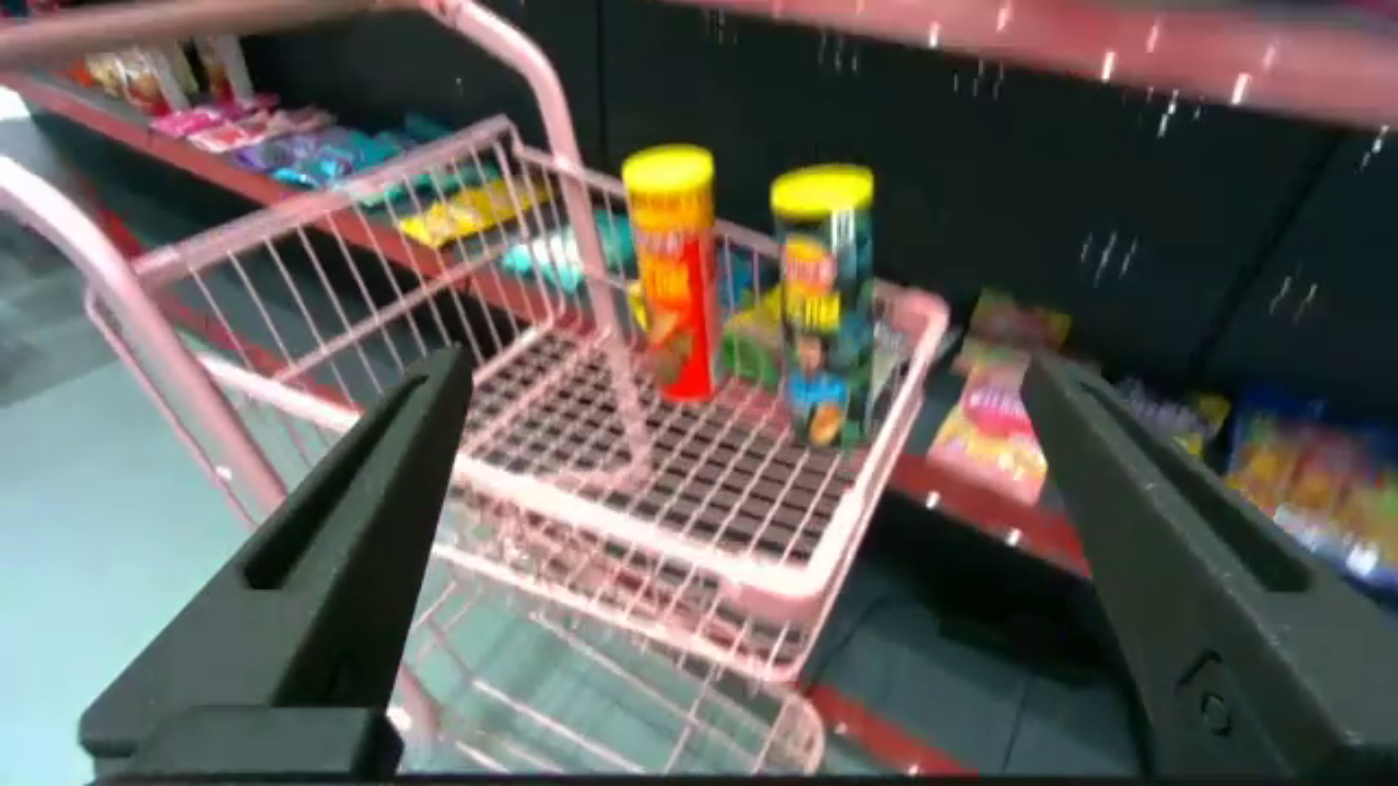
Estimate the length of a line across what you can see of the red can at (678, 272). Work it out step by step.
Actual size ≈ 6.0 cm
Edge pixels: (638, 272), (713, 272)
Size in pixels = 713 - 638 = 75 px
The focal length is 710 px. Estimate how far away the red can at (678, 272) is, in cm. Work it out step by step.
Distance from the camera = focal length · actual size / size in pixels = 710 · 6.0 / 75 = 56.8 cm
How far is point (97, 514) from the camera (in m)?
1.384
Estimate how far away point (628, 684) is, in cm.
103.3
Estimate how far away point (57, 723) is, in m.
1.103
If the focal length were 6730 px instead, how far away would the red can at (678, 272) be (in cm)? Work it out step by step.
Distance from the camera = focal length · actual size / size in pixels = 6730 · 6.0 / 75 = 538.4 cm
